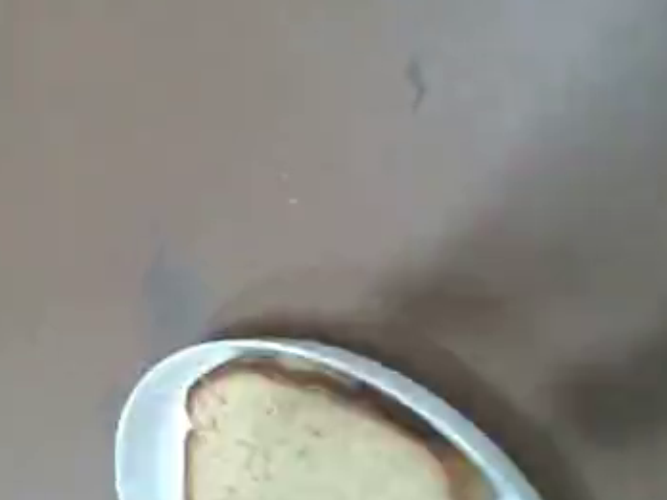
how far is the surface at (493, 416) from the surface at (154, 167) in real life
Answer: ~13.3 centimetres
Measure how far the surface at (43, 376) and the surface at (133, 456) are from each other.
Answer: ~7.6 centimetres
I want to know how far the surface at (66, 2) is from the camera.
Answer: ~24.2 centimetres
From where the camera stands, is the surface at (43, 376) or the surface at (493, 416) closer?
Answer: The surface at (493, 416)
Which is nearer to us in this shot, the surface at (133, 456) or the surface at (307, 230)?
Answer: The surface at (307, 230)
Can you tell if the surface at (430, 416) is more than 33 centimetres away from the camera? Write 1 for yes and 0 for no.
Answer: 0
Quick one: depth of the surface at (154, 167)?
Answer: ~24.7 centimetres
